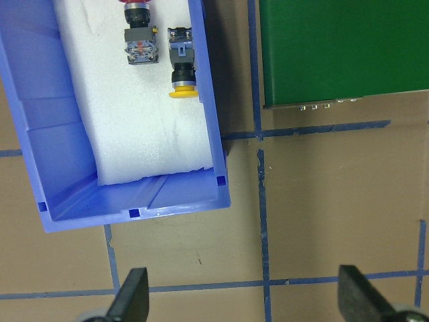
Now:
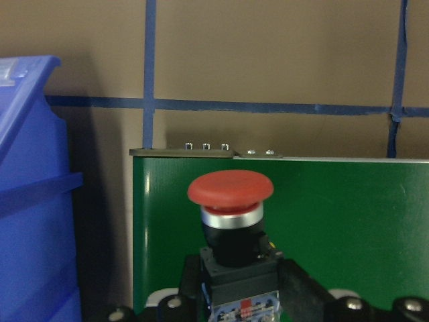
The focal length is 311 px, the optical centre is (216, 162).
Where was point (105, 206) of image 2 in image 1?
[222, 38]
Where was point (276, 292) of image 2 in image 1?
on the gripper
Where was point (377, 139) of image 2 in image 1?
out of view
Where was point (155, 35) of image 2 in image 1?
out of view
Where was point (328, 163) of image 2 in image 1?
out of view
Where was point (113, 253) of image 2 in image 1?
[231, 75]
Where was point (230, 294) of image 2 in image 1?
moved
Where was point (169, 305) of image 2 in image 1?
on the gripper
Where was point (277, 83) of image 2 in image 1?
out of view
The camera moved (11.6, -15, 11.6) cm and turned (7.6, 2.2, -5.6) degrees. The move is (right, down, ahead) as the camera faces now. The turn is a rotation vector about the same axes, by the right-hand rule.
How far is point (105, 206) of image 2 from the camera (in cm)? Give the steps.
In image 1: (222, 38)
Lens distortion: small
With the camera's turn undone = (222, 38) rotated by (-7.6, -2.2, 5.6) degrees = (220, 84)
Disparity in y = 84 − 206 = -122 px
Pixels from centre = 84 − 162 = -78 px
Depth = (focal length × move down − pixels from centre × move ahead) / disparity = (311 × (-15) − (-78) × 11.6) / (-122) = (-4665 − (-904.8)) / (-122) = -3760.2 / (-122) = 30.8 cm
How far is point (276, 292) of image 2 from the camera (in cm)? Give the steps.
In image 1: it moves with the camera, so can't triangulate
Estimated depth ≈ 12.0 cm
